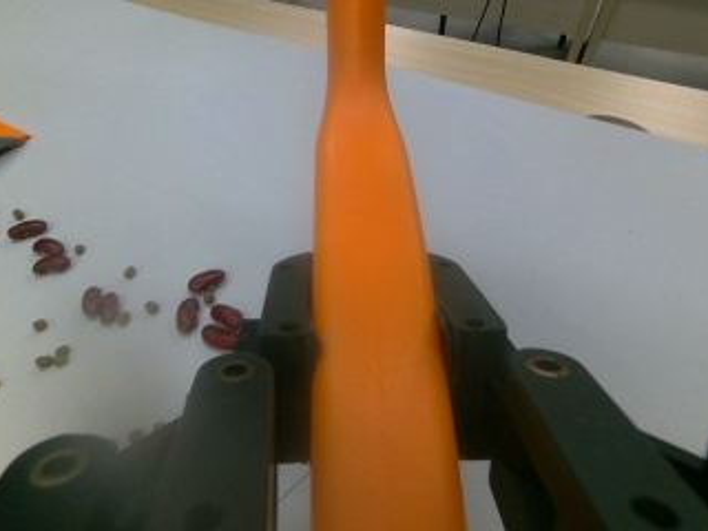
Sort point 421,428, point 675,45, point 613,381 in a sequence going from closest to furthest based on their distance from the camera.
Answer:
1. point 421,428
2. point 613,381
3. point 675,45

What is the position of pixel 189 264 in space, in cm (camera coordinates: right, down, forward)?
(-7.3, 0.0, 20.9)

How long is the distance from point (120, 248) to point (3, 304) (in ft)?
0.17

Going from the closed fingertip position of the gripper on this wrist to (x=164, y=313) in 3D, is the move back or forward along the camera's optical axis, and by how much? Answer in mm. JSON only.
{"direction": "forward", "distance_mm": 79}

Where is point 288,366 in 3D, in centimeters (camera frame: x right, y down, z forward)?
(-1.0, 1.6, 7.6)

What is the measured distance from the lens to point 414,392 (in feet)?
0.24

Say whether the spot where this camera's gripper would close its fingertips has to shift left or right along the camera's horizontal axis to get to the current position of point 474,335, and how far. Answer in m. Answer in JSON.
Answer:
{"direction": "right", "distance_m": 0.018}

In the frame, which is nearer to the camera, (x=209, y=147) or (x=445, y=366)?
(x=445, y=366)

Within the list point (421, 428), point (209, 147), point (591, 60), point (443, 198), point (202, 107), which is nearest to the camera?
point (421, 428)

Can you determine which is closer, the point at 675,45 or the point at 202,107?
the point at 202,107

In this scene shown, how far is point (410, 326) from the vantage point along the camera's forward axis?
0.262 ft

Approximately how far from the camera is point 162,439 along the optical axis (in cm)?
6.4

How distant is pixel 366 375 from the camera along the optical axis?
75mm

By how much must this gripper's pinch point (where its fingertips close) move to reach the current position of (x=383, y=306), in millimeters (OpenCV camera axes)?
(5, 1, -32)

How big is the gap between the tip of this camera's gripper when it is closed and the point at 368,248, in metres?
0.03

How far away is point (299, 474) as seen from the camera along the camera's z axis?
0.15 metres

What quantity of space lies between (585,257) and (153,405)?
185 millimetres

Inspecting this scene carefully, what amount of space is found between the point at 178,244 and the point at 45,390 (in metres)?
0.08

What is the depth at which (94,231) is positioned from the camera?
0.22 meters

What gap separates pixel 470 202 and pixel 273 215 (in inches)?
3.73

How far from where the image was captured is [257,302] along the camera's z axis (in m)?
0.20

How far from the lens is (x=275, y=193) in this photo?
0.785 ft

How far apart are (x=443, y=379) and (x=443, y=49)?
35.2 centimetres

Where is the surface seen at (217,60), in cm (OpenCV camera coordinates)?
(-9.5, -14.4, 32.9)

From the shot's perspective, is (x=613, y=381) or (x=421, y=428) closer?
(x=421, y=428)

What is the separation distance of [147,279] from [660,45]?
4.503ft

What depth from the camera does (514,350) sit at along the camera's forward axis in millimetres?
75
